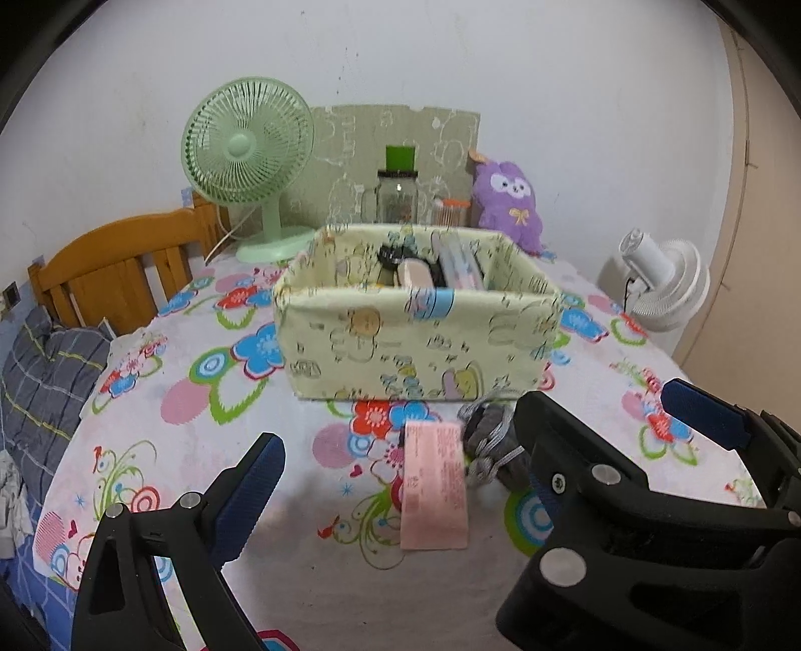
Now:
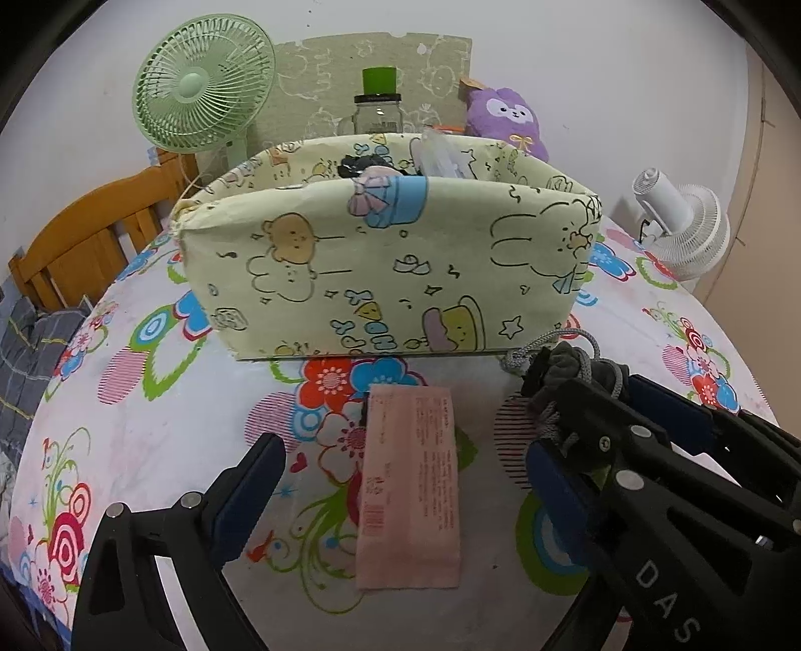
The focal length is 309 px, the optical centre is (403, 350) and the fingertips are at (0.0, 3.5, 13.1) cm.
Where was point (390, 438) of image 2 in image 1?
[421, 454]
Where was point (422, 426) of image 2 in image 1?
[442, 447]
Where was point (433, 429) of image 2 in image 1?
[448, 449]
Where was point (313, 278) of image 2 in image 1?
[374, 347]
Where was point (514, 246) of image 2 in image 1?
[504, 330]
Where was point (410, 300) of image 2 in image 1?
[436, 364]
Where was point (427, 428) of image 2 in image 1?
[444, 448]
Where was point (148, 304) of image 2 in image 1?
[202, 343]
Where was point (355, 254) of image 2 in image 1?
[404, 334]
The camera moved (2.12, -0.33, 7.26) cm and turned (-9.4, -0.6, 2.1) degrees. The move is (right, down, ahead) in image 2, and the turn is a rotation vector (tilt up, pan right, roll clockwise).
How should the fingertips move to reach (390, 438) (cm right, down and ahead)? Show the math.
Same point in image 1: (421, 454)
Lens distortion: too large to triangulate
Depth by eye ≈ 12.7 cm
Right of the camera = (x − centre x) × depth ÷ focal length = (390 − 403) × 12.7 ÷ 309 = -0.5 cm
Down from the camera = (y − centre y) × depth ÷ focal length = (438 − 350) × 12.7 ÷ 309 = 3.6 cm
Offset = (right, down, depth) − fingertips = (-0.5, 3.6, 12.7) − (0.0, 3.5, 13.1) = (-0.5, 0.1, -0.4) cm
Between the fingers? yes
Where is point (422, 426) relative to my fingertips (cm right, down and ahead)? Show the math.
Same point in image 1: (442, 447)
Lens distortion: too large to triangulate
Depth by eye ≈ 13.1 cm
Right of the camera = (x − centre x) × depth ÷ focal length = (422 − 403) × 13.1 ÷ 309 = 0.8 cm
Down from the camera = (y − centre y) × depth ÷ focal length = (426 − 350) × 13.1 ÷ 309 = 3.2 cm
Offset = (right, down, depth) − fingertips = (0.8, 3.2, 13.1) − (0.0, 3.5, 13.1) = (0.8, -0.3, 0.0) cm
Between the fingers? yes
